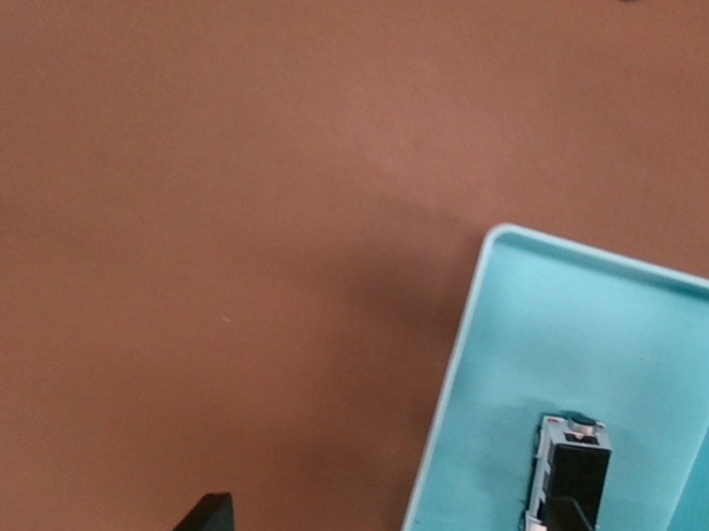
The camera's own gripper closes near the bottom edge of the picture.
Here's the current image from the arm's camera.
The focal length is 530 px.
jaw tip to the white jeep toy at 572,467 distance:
25.8 cm
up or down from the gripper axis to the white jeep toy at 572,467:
down
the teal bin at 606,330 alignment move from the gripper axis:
15.6 cm right, 1.8 cm up
